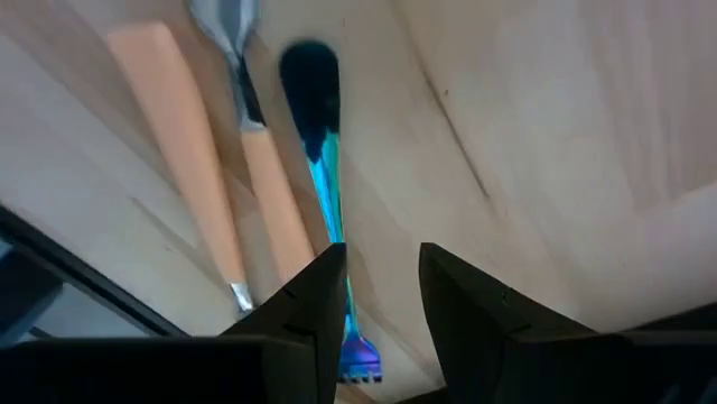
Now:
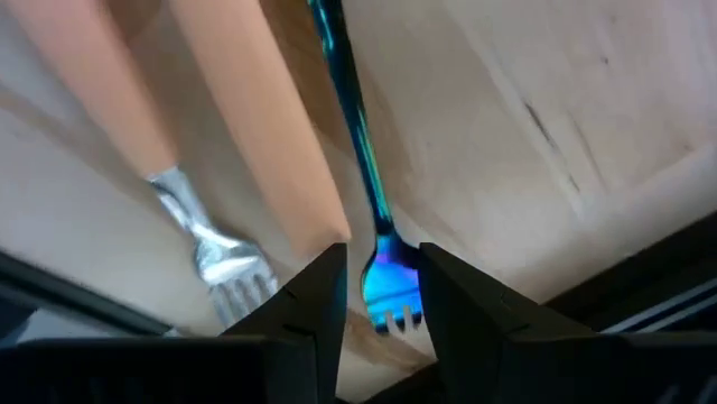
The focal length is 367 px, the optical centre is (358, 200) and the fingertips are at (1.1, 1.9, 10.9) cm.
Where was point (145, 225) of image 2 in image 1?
[221, 301]
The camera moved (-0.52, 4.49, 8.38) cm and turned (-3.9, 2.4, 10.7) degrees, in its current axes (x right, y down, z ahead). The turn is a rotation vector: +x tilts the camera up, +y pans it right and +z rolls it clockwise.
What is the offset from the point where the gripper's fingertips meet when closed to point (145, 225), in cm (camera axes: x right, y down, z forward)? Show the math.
Same point in image 1: (221, 301)
Lens distortion: small
Without the rotation = (221, 301) rotated by (3.9, -2.4, -10.7) degrees = (225, 301)
Disparity in x = 225 - 145 = 80 px
Pixels from centre = 225 - 358 = -133 px
Depth = (focal length × move right - pixels from centre × move ahead) / disparity = (367 × (-0.52) - (-133) × 8.38) / 80 = (-190.84 - (-1114.54)) / 80 = 923.7 / 80 = 11.5 cm
Right of the camera = (x - centre x) × depth / focal length = (145 - 358) × 11.5 / 367 = -6.7 cm
Down from the camera = (y - centre y) × depth / focal length = (225 - 200) × 11.5 / 367 = 0.8 cm
Offset = (right, down, depth) - fingertips = (-6.7, 0.8, 11.5) - (1.1, 1.9, 10.9) = (-7.8, -1.1, 0.6) cm
Between the fingers? no
